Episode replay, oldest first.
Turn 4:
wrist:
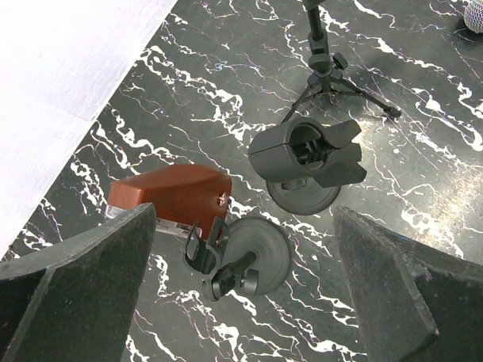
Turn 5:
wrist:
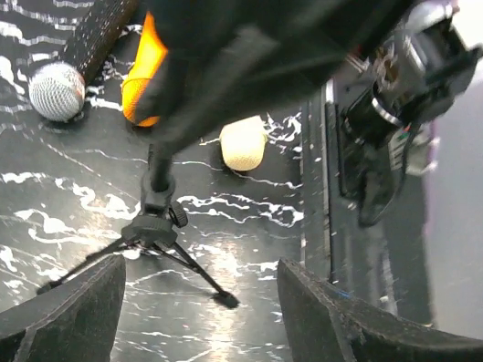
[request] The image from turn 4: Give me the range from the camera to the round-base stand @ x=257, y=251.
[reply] Roughly 45.1 cm from the viewpoint.
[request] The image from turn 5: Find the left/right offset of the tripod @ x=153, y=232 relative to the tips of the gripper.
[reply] 2.7 cm left or so.
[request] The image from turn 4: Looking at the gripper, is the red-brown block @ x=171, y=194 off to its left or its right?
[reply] Left, that's it.
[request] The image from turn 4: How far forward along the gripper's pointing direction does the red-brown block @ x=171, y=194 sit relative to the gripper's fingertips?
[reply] 12.1 cm forward.
